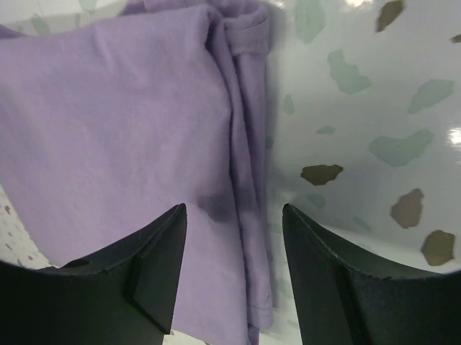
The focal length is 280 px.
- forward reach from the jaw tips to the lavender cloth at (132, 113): 3.5 cm
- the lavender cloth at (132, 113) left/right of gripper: left
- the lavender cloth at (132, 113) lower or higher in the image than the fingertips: higher
